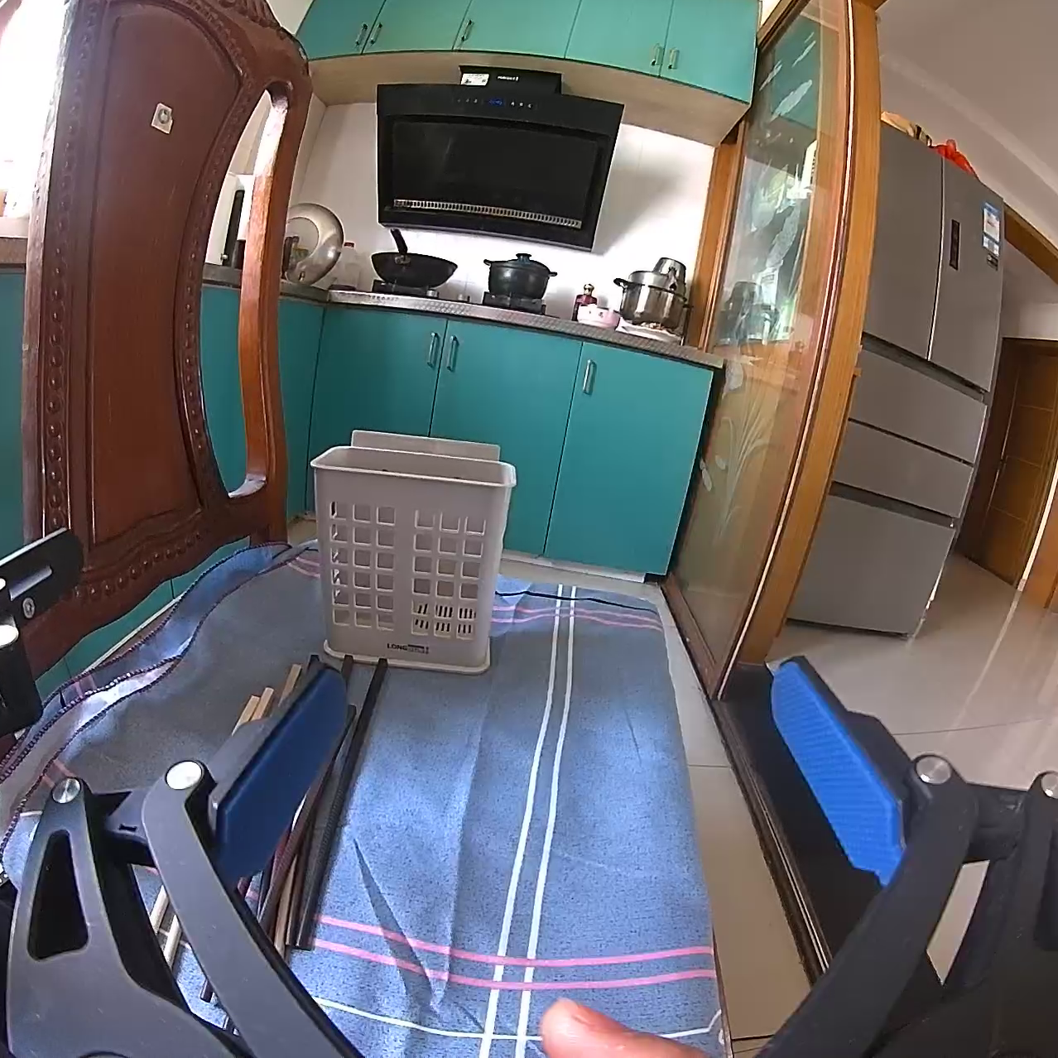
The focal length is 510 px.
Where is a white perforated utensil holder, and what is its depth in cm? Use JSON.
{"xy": [415, 553], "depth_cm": 36.1}
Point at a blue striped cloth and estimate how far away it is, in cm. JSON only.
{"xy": [537, 769], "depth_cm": 30.2}
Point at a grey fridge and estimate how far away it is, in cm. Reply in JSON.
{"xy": [918, 412], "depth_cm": 138.9}
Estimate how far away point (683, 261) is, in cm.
188.9
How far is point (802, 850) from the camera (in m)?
0.718
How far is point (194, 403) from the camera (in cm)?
32.7
